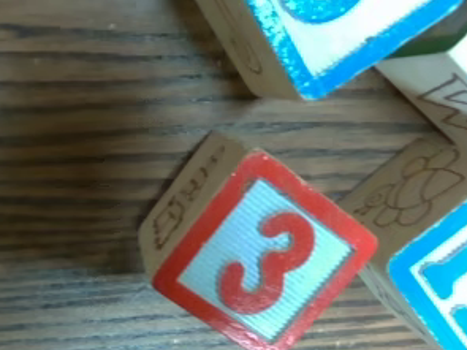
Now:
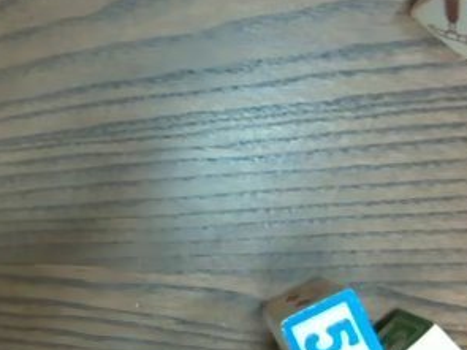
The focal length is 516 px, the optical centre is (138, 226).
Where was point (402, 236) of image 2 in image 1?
out of view
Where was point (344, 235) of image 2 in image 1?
out of view
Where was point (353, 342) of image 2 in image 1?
out of view
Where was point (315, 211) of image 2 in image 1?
out of view
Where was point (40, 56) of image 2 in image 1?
out of view
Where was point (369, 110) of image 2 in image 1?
out of view
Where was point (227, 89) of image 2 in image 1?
out of view
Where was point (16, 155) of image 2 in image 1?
out of view
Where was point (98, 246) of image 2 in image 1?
out of view
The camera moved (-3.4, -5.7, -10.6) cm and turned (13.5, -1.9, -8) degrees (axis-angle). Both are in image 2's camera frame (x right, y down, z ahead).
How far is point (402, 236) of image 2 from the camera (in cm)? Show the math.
In image 1: out of view, so can't triangulate
Estimated depth ≈ 21.7 cm
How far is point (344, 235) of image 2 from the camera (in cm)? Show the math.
In image 1: out of view, so can't triangulate
Estimated depth ≈ 21.7 cm
